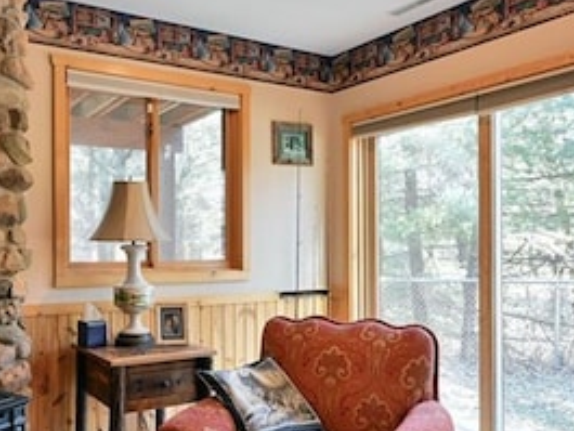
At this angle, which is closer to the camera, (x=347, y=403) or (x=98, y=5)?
(x=347, y=403)

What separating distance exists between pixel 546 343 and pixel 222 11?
2411 mm

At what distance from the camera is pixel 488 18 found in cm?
324

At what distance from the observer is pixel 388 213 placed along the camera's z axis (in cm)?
386

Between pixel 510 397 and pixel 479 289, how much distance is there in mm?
580

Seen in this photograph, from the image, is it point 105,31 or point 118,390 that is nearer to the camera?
point 118,390

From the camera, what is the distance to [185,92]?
338 centimetres

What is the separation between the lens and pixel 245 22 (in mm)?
3394

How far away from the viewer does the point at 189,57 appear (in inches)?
135

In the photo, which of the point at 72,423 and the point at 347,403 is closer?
the point at 347,403

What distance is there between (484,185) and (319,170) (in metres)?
1.10

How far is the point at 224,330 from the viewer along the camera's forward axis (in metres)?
3.48

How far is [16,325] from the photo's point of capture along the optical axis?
2.54 metres

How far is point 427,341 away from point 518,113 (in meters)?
1.49

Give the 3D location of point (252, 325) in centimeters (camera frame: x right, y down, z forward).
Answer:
(-24, 71, 362)

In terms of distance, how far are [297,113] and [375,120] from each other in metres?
0.51

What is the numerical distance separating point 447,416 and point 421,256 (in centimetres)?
163

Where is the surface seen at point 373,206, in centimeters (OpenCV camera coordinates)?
(52, -5, 392)

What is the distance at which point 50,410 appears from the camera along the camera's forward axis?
109 inches

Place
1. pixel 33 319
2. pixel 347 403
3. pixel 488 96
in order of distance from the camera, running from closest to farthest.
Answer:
pixel 347 403 → pixel 33 319 → pixel 488 96

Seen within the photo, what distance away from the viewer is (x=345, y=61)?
4041mm

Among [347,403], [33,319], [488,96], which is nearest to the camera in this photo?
[347,403]

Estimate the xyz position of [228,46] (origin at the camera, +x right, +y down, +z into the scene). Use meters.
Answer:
(-0.39, -1.04, 3.60)
